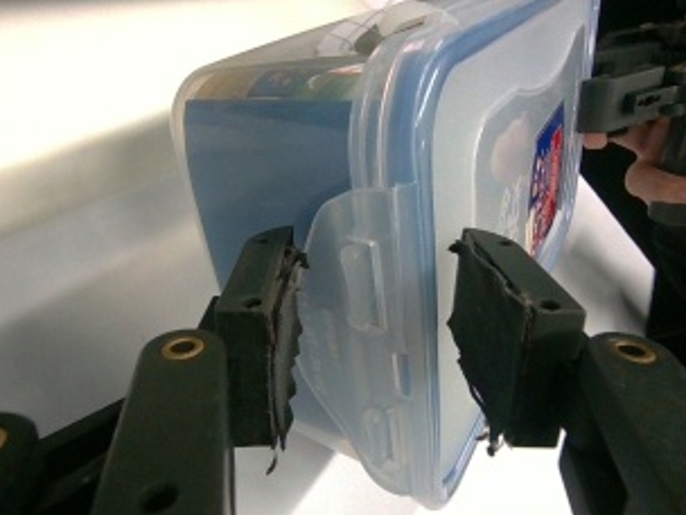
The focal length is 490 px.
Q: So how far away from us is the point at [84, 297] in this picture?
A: roughly 15.8 centimeters
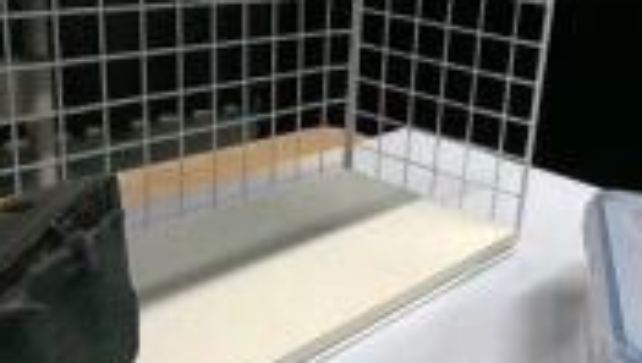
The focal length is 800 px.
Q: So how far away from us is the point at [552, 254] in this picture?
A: roughly 52.6 centimeters
